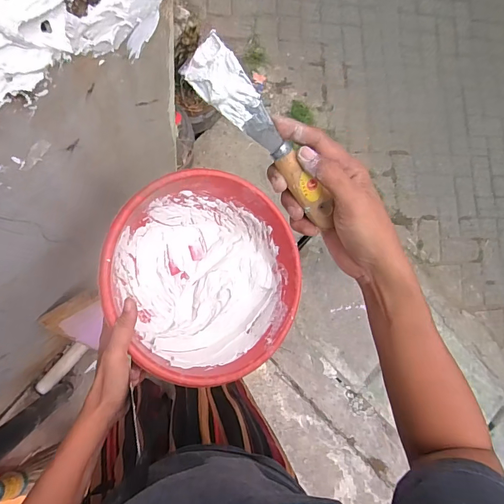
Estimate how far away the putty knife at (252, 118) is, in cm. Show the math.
Edge pixels: (195, 50), (333, 209)
Real size parallel to the image plane ≈ 16.3 cm
Apparent size = √((333 - 195)² + (209 - 50)²) = 211 px
Focal length ≈ 370 px
Depth = focal length · real size / apparent size = 370 · 16.3 / 211 = 28.6 cm
